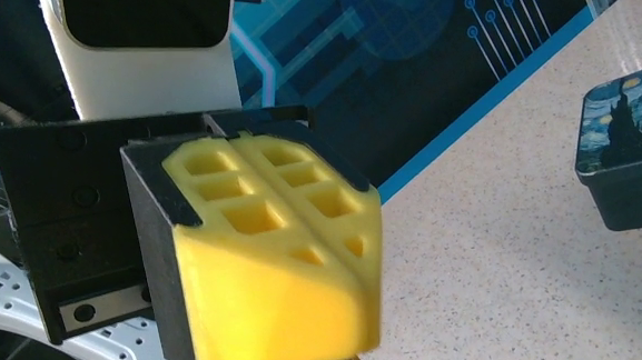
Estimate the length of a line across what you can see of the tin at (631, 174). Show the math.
True size ≈ 14.5 cm
Endpoints: (631, 73), (631, 229)
Size in pixels = 229 - 73 = 156 px
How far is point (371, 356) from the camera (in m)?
0.474
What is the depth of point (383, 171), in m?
0.752
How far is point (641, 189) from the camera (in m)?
0.342
